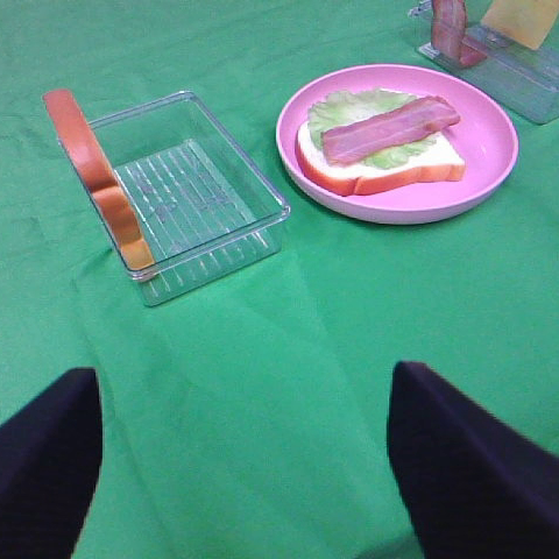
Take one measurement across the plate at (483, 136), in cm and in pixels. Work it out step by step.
Physical size ≈ 20.7 cm
Edge pixels: (277, 144), (517, 144)
Size in pixels = 517 - 277 = 240 px
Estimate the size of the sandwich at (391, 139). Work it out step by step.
Physical size ≈ 13.2 cm
Edge pixels: (296, 147), (444, 135)
Size in pixels = √((444 - 296)² + (147 - 135)²) = 148 px
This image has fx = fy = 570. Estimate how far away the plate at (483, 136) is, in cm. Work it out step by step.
Depth = focal length · physical size / size in pixels = 570 · 20.7 / 240 = 49.2 cm
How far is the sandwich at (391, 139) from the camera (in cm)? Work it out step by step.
Depth = focal length · physical size / size in pixels = 570 · 13.2 / 148 = 50.8 cm
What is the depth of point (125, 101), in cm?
62.7
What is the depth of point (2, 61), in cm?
69.6
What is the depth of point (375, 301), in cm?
43.6
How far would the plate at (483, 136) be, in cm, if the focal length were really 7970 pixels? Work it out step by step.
Depth = focal length · physical size / size in pixels = 7970 · 20.7 / 240 = 687.4 cm
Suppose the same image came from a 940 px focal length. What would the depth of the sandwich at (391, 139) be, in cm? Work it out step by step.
Depth = focal length · physical size / size in pixels = 940 · 13.2 / 148 = 83.8 cm
